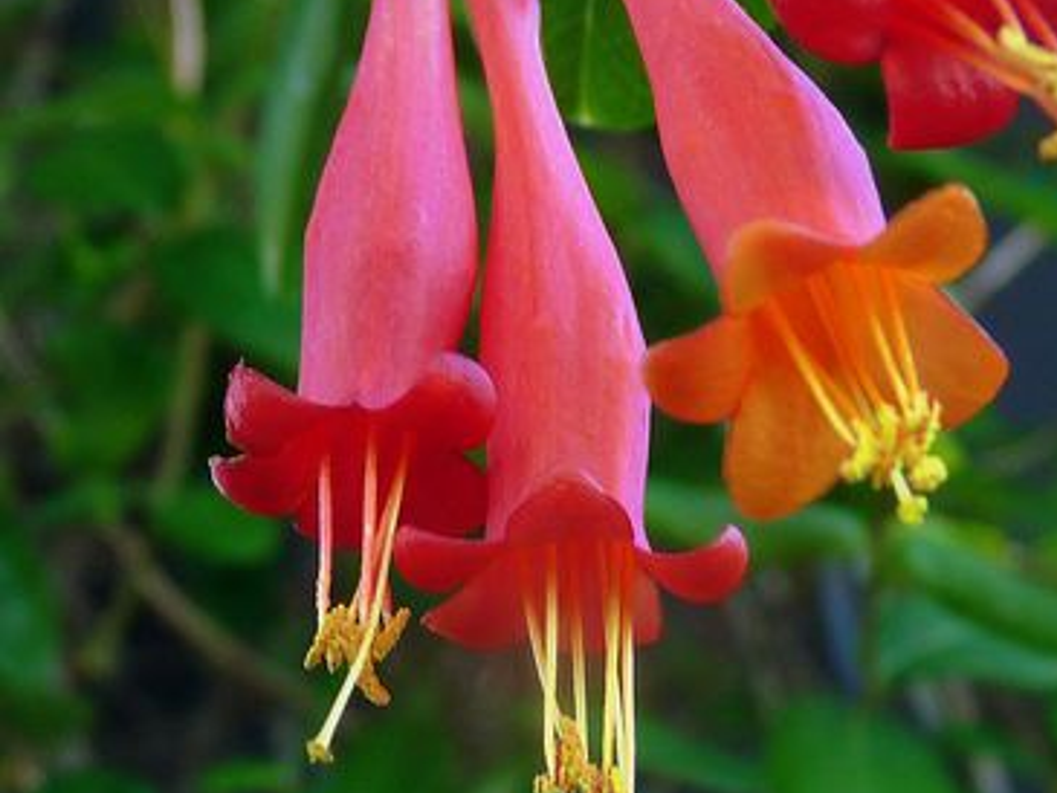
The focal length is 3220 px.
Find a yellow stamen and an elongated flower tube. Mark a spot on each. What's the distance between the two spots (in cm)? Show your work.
Yellow stamen: at (363, 612), depth: about 17.7 cm
Elongated flower tube: at (554, 415), depth: about 18.1 cm
Difference in the image plane: about 1.5 cm
Depth difference = 18.1 - 17.7 = 0.4 cm
Straight-line distance = sqrt(difference in the image plane^2 + depth difference^2) = sqrt(1.5^2 + 0.4^2) = 1.6 cm
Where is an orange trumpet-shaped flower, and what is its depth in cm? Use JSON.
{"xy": [780, 230], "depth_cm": 17.1}
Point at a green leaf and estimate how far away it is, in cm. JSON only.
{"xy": [311, 53], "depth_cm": 24.1}
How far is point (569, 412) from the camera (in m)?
0.181
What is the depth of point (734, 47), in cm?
18.7
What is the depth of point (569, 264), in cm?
18.7
